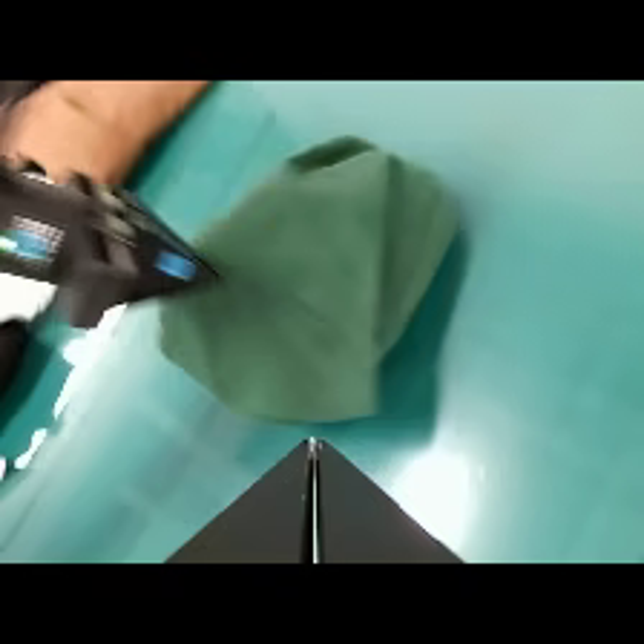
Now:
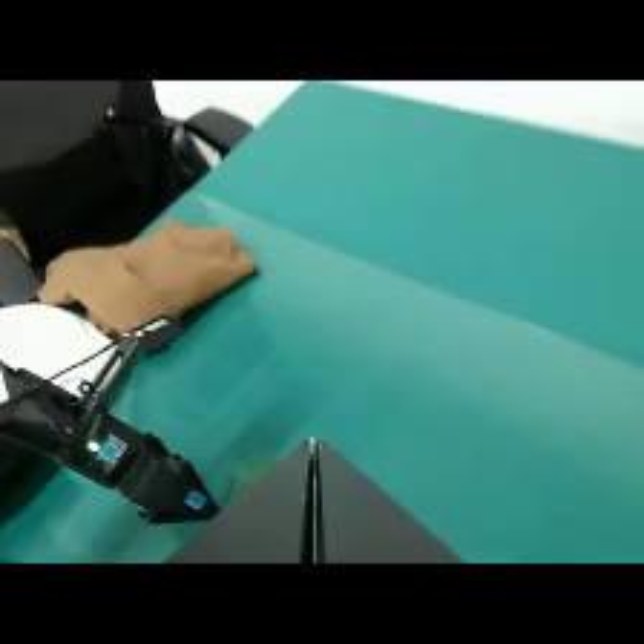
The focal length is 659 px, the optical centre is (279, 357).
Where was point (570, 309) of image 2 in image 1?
out of view
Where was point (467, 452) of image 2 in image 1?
[488, 249]
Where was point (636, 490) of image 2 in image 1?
out of view
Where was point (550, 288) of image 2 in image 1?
out of view
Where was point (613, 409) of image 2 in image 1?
out of view
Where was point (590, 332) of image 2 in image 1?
out of view
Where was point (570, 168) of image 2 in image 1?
out of view
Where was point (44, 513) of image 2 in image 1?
[40, 407]
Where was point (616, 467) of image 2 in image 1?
out of view
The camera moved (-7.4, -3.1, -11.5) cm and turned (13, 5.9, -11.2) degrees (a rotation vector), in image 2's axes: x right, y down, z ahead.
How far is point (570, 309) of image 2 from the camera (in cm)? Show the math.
Match in image 1: out of view, so can't triangulate
Depth ≈ 73.4 cm
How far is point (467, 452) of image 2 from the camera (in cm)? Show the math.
Match in image 1: (488, 249)
Lens distortion: small
With the camera's turn undone = (488, 249) rotated by (-13, -5.9, 11.2) degrees = (417, 434)
Disparity in x = 417 − 467 = -50 px
Pixels from centre = 417 − 279 = 138 px
Depth = (focal length × move right − pixels from centre × move ahead) ÷ disparity = (659 × (-7.4) − 138 × (-11.5)) ÷ (-50) = (-4876.6 − (-1587)) ÷ (-50) = -3289.6 ÷ (-50) = 65.8 cm
